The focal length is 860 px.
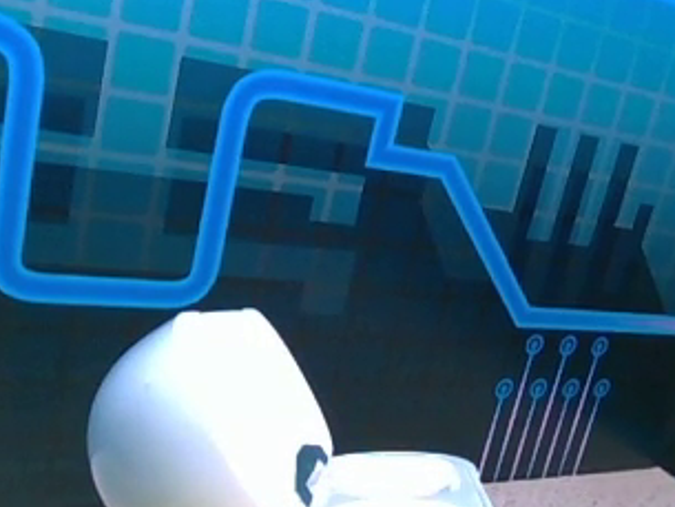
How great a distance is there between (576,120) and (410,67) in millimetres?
151

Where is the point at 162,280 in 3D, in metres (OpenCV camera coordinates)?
(-0.105, 0.016, 0.526)

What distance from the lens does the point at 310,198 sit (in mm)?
553

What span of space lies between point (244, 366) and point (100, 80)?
1.405ft

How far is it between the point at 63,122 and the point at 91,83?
0.026m

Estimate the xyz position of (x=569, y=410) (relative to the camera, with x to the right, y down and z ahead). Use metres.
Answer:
(0.200, 0.135, 0.728)

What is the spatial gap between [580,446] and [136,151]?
1.558 ft

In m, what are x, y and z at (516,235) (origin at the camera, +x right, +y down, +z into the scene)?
(0.135, -0.013, 0.639)

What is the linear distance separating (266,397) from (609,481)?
2.481ft

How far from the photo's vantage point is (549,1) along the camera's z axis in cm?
58.6

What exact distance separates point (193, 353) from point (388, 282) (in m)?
0.530

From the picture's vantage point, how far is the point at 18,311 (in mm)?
493

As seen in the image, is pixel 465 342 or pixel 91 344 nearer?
pixel 91 344

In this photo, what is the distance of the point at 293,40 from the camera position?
0.515m

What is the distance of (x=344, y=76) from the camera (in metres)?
0.537

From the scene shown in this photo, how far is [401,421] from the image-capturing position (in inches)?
25.48

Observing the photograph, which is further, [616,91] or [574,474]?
[574,474]

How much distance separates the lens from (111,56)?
1.551ft

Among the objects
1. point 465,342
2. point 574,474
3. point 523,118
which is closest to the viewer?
point 523,118

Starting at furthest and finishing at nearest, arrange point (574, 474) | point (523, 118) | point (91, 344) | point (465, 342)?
point (574, 474) > point (465, 342) > point (523, 118) > point (91, 344)

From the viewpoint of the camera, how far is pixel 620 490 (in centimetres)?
74.6

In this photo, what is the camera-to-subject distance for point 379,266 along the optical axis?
59.3cm

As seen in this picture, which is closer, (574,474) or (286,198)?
(286,198)
